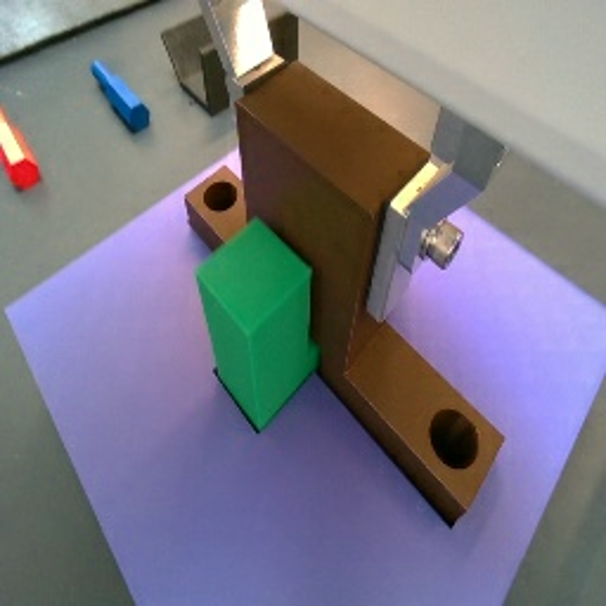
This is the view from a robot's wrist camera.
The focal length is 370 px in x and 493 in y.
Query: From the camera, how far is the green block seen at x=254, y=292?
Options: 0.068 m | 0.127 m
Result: 0.127 m
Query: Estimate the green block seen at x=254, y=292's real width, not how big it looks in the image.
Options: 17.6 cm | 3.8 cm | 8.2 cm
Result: 3.8 cm
